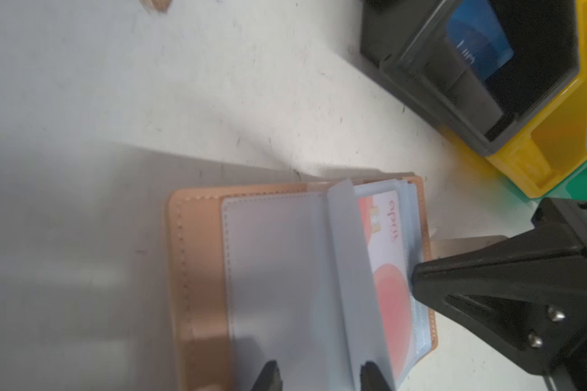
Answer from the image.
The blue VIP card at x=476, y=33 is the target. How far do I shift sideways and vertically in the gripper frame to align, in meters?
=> right: 0.095 m / up: 0.089 m
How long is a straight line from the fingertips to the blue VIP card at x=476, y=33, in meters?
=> 0.183 m
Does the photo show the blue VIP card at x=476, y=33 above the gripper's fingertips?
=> yes
